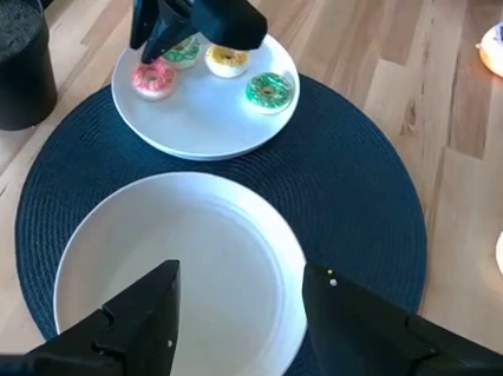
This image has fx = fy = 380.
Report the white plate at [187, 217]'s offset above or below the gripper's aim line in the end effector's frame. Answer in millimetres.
Down: 65 millimetres
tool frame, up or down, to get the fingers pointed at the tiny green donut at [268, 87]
Up
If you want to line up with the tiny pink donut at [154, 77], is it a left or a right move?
Left
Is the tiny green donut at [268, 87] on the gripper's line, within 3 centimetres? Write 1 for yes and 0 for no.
0
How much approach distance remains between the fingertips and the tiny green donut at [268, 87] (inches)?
12.9 inches
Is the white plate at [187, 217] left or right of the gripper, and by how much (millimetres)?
Left: 37 millimetres
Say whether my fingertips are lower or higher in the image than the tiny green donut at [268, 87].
Lower
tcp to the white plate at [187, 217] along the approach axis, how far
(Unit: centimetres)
22.9 centimetres
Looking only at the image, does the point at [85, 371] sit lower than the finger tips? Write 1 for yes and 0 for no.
1
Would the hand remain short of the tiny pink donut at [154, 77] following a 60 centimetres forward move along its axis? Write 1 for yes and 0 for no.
0
